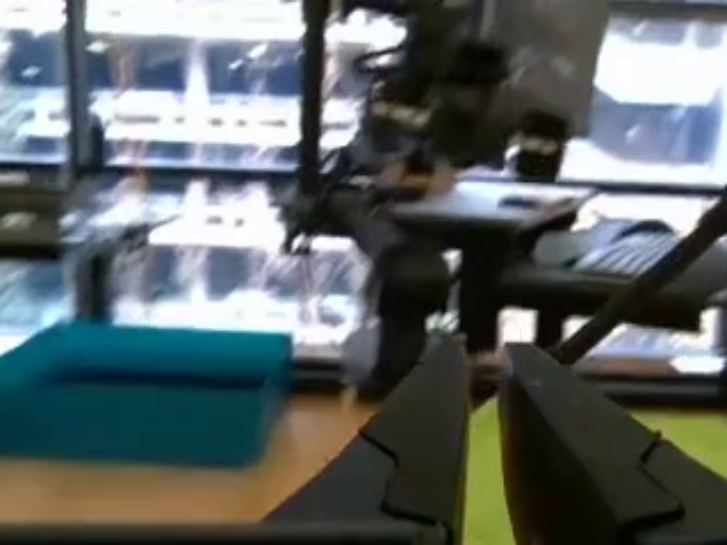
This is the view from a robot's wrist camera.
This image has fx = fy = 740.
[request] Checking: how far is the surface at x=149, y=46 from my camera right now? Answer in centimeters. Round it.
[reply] 288 cm.
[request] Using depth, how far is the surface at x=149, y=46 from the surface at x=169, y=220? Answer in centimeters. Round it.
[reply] 67 cm.
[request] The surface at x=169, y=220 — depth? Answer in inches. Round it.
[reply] 118 in.
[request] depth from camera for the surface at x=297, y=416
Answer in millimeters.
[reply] 736 mm.
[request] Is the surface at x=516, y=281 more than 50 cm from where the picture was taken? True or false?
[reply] True.
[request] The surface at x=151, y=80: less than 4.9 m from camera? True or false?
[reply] True.
